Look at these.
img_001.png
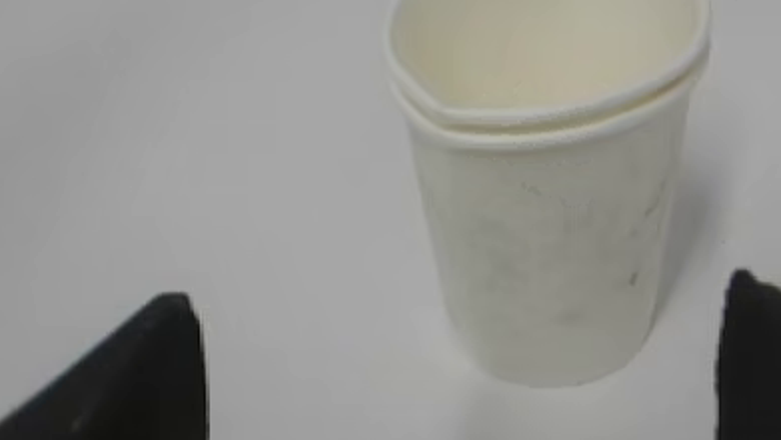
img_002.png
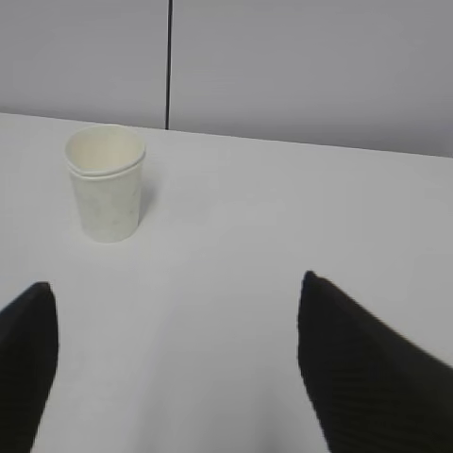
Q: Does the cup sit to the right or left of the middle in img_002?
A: left
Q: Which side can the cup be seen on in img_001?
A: right
